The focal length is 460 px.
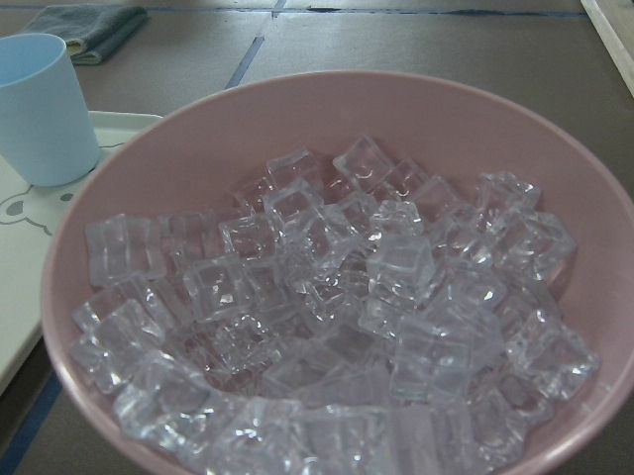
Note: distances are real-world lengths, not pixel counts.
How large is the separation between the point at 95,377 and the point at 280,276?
91mm

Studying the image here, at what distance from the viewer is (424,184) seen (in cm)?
22.7

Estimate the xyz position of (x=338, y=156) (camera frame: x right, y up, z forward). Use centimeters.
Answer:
(1.1, 4.5, 24.7)

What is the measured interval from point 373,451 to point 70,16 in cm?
59.7

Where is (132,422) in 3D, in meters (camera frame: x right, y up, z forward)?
(-0.048, -0.047, 0.120)

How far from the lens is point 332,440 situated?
0.111 meters

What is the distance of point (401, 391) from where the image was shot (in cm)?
15.3

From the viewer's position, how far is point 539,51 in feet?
1.419

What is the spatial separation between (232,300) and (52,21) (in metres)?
0.503

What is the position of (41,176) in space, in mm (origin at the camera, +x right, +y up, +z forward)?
(-198, 46, 330)

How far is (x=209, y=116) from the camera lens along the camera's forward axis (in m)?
0.221

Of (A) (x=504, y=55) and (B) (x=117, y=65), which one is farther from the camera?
(B) (x=117, y=65)

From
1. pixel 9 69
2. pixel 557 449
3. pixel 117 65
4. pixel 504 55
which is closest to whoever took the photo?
pixel 557 449

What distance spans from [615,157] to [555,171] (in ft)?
0.550

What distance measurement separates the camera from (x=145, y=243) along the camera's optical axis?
18.8 cm

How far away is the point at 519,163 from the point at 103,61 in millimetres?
439

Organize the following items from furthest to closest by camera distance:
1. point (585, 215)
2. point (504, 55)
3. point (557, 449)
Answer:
point (504, 55) → point (585, 215) → point (557, 449)

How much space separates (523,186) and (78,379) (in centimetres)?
18.5

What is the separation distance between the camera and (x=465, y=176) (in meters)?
0.229

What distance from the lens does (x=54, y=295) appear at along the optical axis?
0.148m

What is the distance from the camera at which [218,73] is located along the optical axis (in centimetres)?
44.3

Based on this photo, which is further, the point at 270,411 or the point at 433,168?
the point at 433,168

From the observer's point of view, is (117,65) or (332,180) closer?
(332,180)
